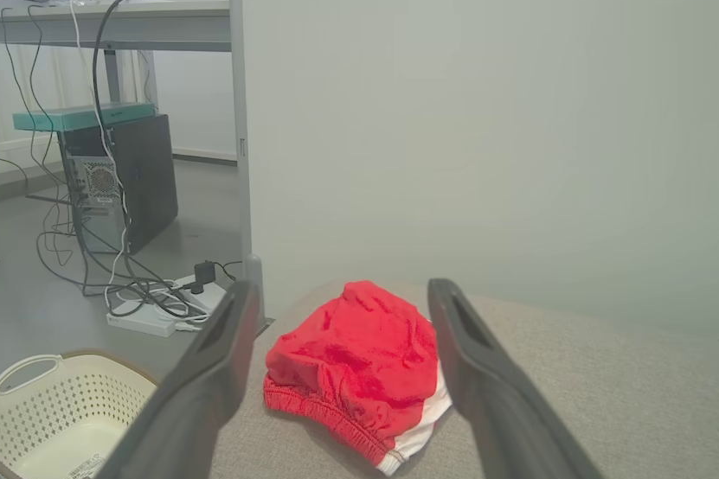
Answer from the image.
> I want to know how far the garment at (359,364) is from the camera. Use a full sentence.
Looking through the camera, the garment at (359,364) is about 35.9 cm away.
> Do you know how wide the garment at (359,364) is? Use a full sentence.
The width of the garment at (359,364) is 15.2 cm.
